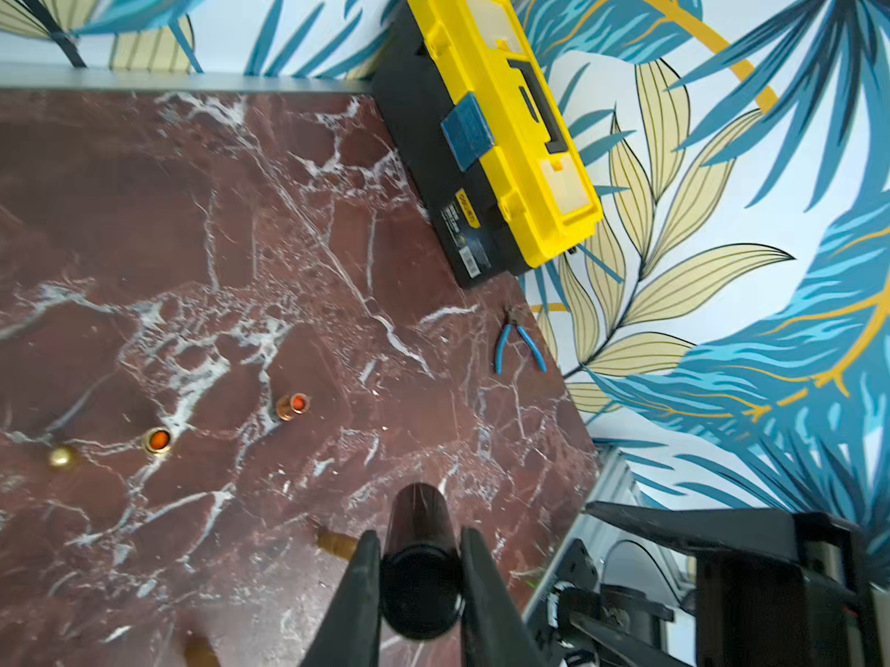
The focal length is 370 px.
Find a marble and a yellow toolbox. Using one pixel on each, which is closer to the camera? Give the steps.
Marble: at (151, 260), depth ≈ 34.5 cm
Yellow toolbox: at (459, 86), depth ≈ 45.5 cm
Compare the depths: 34.5 < 45.5
Answer: marble
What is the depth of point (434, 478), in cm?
46.7
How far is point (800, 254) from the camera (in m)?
0.46
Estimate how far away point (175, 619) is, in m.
0.29
